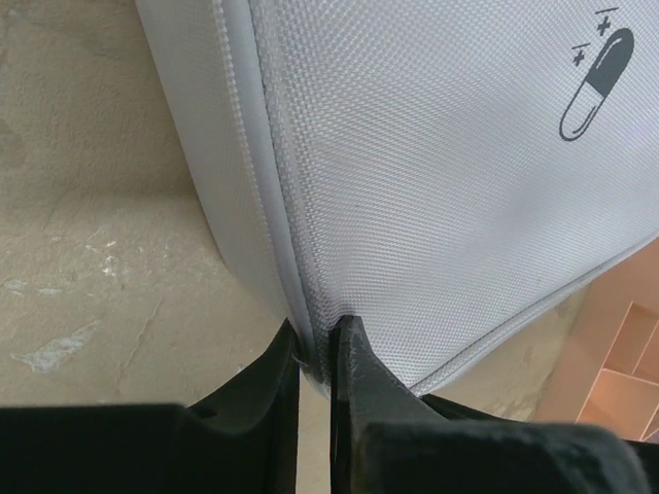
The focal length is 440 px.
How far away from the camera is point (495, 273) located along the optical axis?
175 mm

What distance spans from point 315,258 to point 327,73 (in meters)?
0.05

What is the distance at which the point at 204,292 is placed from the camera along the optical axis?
20.7cm

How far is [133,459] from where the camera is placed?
35 mm

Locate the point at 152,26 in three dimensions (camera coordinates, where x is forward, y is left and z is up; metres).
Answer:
(0.136, 0.053, 0.067)

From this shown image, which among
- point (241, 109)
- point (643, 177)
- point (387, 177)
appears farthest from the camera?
point (643, 177)

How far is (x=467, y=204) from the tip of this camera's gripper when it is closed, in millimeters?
64

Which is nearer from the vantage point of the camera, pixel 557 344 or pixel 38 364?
pixel 38 364

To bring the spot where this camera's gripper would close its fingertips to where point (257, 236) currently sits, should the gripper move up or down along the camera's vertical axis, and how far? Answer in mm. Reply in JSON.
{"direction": "up", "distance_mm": 30}

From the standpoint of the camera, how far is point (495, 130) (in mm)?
148

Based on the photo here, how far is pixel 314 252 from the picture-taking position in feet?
0.41

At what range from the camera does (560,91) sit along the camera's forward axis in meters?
0.16

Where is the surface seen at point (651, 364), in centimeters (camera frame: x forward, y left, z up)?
(43.7, -33.3, -12.2)

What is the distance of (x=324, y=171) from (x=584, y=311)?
1.451 ft

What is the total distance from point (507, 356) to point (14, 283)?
0.38 m

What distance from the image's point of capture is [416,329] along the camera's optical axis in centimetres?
16.2

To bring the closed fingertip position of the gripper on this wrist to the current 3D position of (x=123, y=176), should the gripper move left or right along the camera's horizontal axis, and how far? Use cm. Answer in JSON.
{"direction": "left", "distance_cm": 7.7}

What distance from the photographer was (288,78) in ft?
0.35

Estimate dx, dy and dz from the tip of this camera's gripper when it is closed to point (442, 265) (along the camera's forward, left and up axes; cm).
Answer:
(0.9, -4.1, 2.0)

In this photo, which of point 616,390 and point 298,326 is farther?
point 616,390

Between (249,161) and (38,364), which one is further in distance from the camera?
(38,364)

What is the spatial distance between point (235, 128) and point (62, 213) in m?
0.09

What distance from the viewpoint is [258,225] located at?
128 mm

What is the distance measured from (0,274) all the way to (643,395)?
0.56 meters

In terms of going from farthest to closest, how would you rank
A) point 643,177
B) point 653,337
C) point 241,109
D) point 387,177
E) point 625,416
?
point 625,416 > point 653,337 > point 643,177 > point 387,177 > point 241,109

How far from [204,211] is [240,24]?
10.1cm

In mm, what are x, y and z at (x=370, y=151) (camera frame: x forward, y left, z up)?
(125, -12, 27)
